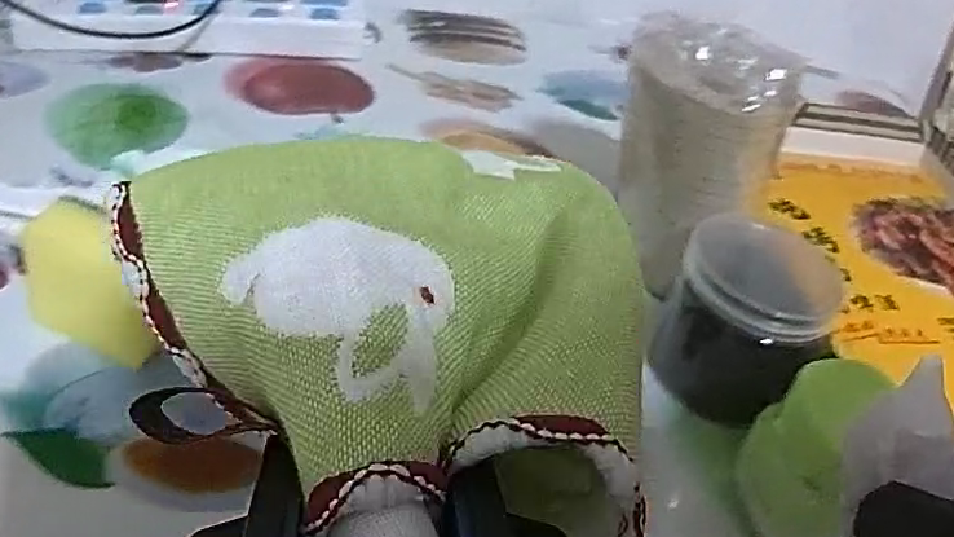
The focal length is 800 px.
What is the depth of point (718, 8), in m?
0.65
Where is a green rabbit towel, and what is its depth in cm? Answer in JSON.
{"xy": [416, 311], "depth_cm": 11.5}
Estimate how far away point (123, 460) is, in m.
0.26
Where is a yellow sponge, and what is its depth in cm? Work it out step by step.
Pixel: (79, 293)
Edges: (46, 209), (106, 358)
Apparent size = √((106 − 46)² + (358 − 209)²) = 161 px
Real size ≈ 6.1 cm
Distance = focal length × real size / apparent size = 800 × 6.1 / 161 = 30.3 cm
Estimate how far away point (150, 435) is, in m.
0.27
